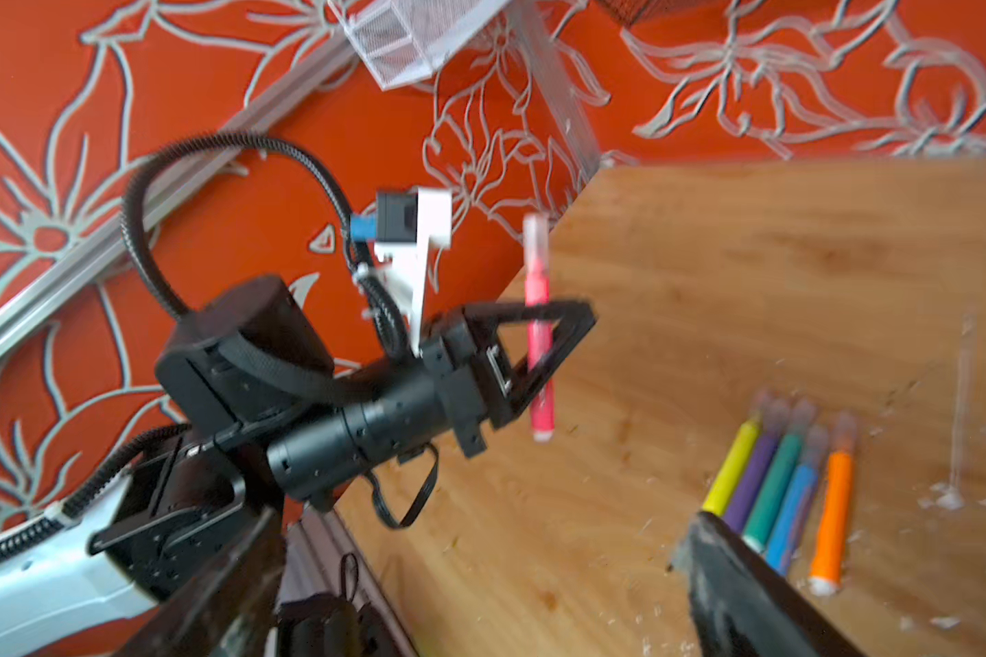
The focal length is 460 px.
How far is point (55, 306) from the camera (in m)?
0.469
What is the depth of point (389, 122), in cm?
68.1
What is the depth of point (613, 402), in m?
0.525
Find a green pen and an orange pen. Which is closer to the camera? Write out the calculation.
Green pen: pixel (762, 519), depth ≈ 36.3 cm
Orange pen: pixel (826, 568), depth ≈ 32.3 cm
Compare the depths: 32.3 < 36.3
Closer to the camera: orange pen
